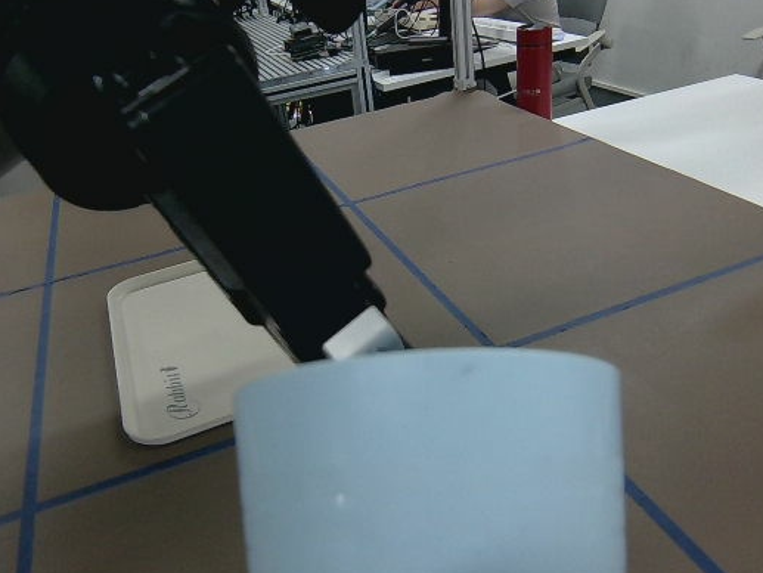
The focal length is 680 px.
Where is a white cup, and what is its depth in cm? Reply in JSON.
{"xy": [431, 493], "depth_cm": 10.2}
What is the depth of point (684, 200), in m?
0.828
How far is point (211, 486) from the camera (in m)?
0.513
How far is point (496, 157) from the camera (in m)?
1.033
